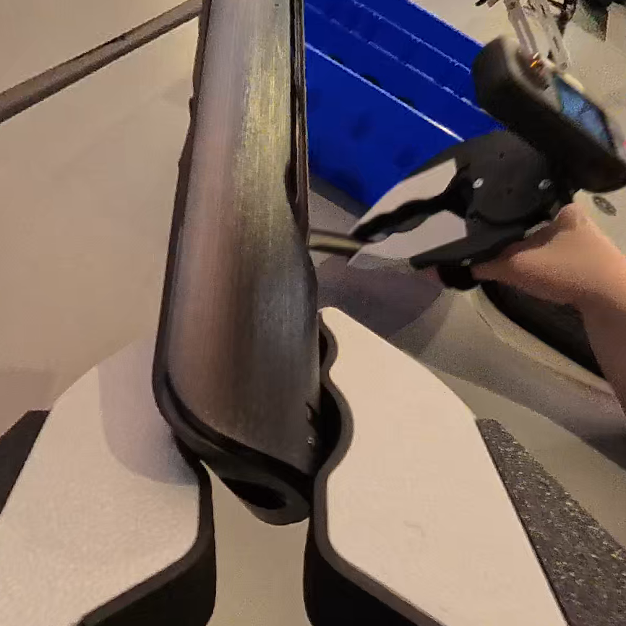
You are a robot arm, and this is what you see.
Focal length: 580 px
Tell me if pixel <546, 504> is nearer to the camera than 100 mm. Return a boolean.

True

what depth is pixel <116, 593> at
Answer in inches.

It's 2.5 in away.

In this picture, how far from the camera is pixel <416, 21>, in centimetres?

Depth: 63.1 cm.

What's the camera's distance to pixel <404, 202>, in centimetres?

Approximately 42.8 cm.

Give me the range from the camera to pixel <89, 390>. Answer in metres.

The depth is 0.095 m.

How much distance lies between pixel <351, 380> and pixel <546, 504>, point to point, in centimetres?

About 3.7 cm apart.

